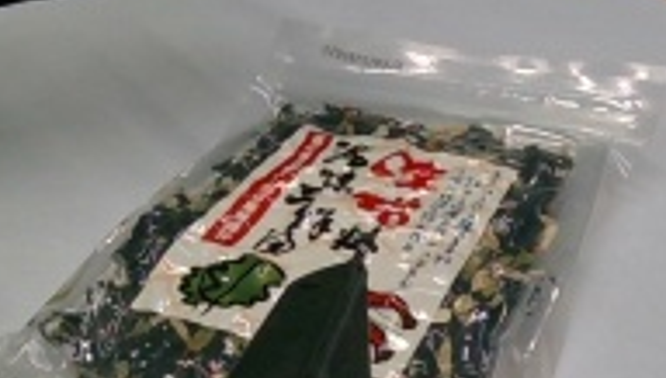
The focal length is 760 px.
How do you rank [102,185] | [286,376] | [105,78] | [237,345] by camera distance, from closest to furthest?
[286,376]
[237,345]
[102,185]
[105,78]

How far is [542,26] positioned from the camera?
44.3cm

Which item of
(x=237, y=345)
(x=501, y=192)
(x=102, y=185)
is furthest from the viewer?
(x=102, y=185)

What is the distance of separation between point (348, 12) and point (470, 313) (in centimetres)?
28.8

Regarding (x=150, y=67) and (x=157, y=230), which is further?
(x=150, y=67)

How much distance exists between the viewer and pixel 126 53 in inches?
17.89

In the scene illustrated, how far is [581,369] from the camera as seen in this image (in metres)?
0.23

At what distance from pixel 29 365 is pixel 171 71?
0.21 m

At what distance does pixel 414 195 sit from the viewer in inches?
11.45

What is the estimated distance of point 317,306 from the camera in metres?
0.09

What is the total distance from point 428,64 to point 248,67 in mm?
107

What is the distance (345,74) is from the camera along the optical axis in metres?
0.38

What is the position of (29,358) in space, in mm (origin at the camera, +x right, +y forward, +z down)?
(-97, 263, 56)

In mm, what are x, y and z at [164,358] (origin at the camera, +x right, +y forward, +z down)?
(-51, 243, 53)

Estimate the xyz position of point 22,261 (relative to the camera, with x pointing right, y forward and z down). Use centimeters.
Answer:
(-11.5, 30.9, 2.9)

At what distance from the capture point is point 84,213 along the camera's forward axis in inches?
13.03

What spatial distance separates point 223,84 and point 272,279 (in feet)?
0.59

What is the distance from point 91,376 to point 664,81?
0.26 meters

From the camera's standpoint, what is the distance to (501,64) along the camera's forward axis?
0.37 meters

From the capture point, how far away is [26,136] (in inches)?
15.30

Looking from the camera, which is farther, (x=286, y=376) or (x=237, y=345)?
(x=237, y=345)

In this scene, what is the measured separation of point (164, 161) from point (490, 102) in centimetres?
15.0

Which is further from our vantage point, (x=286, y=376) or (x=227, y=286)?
(x=227, y=286)
